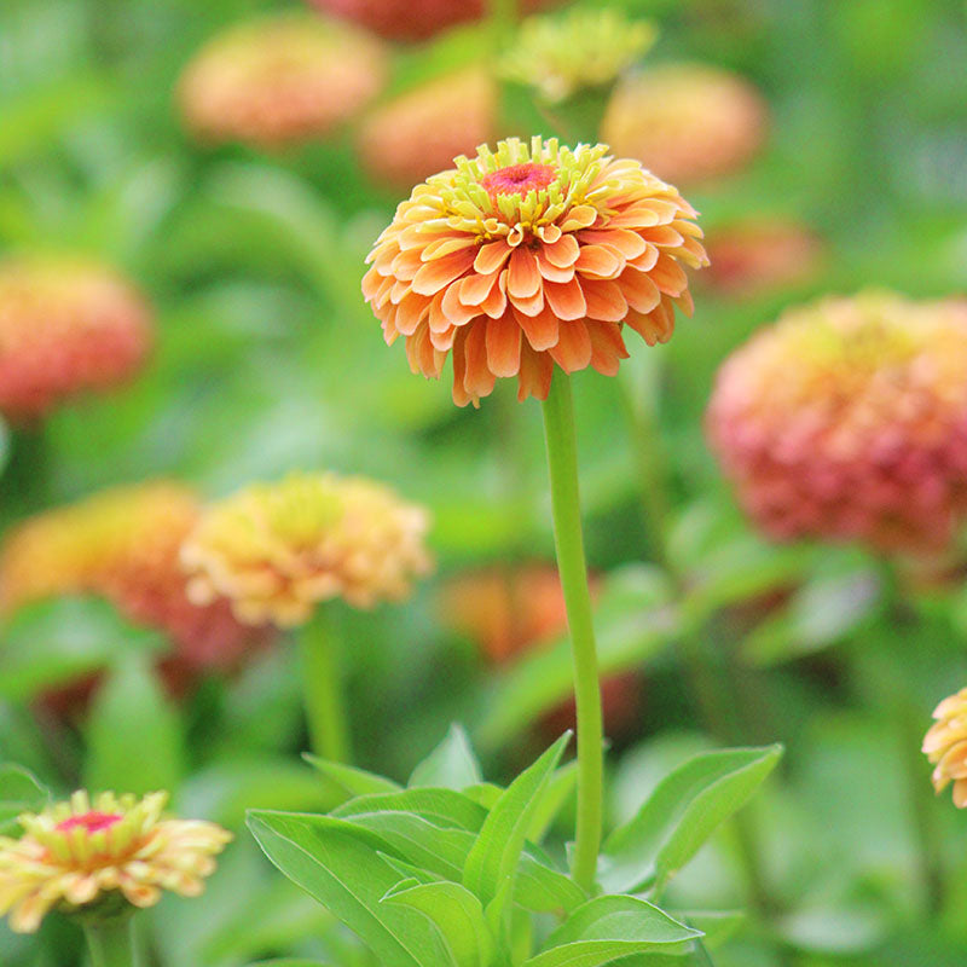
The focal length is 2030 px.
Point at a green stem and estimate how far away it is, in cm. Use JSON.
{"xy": [577, 618], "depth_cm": 39.3}
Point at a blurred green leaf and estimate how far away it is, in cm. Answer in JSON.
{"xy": [682, 816], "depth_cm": 40.3}
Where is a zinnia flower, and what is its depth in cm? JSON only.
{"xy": [532, 266], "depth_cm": 37.9}
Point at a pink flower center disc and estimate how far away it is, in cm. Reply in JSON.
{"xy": [519, 179], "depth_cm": 39.4}
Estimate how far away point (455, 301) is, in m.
0.374
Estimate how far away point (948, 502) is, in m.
0.581
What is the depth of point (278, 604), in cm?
50.7
